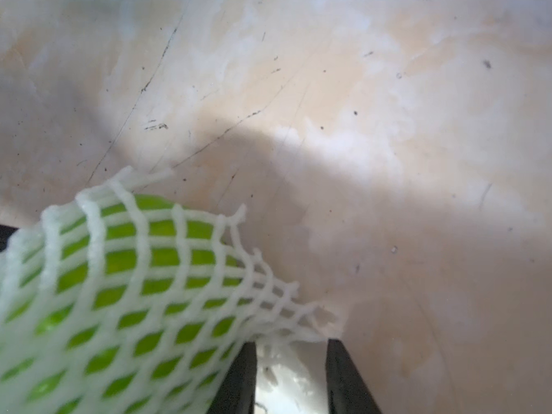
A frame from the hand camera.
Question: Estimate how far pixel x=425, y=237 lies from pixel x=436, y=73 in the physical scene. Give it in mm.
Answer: 53 mm

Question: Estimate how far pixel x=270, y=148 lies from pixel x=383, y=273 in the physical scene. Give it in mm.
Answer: 65 mm

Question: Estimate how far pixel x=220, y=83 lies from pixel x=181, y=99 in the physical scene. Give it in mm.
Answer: 24 mm

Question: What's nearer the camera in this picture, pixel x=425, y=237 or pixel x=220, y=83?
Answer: Pixel x=425, y=237

